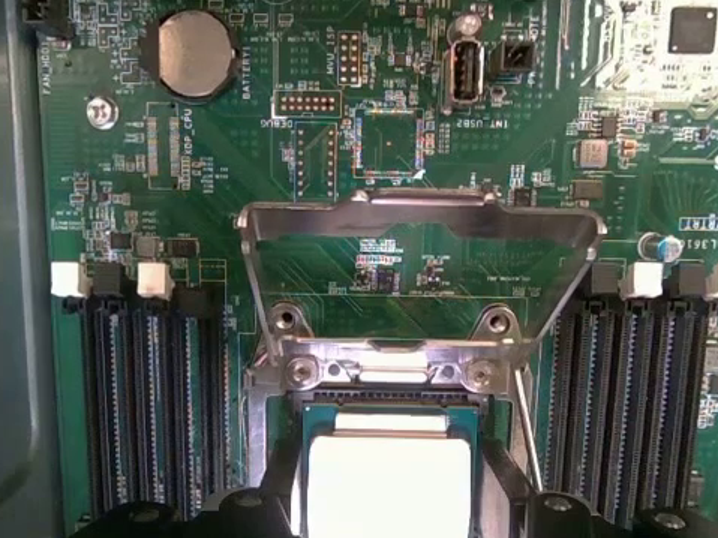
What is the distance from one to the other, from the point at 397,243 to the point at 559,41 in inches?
2.49

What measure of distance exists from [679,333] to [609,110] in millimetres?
59

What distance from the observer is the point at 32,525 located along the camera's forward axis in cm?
14.9

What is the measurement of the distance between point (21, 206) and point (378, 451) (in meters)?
0.107

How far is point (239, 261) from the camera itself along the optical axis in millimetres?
153

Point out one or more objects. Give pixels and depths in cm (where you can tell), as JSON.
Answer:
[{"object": "thin wire locking lever", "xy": [528, 430]}, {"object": "cpu cover", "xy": [423, 215]}, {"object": "round coin battery", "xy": [194, 54], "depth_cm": 14.1}, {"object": "green motherboard", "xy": [234, 149], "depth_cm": 14.9}]

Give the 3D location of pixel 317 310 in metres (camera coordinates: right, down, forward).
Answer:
(-0.011, 0.011, 0.154)

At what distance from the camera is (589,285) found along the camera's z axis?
13.7cm

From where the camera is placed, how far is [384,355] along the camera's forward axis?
0.144 meters

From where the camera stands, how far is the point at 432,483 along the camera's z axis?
144 mm

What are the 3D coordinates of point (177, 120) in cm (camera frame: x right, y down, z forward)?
(-4.6, -3.7, 14.8)

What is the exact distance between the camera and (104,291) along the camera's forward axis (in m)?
0.134

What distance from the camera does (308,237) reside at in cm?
15.2

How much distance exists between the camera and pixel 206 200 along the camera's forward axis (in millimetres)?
150

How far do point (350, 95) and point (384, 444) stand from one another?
0.087m
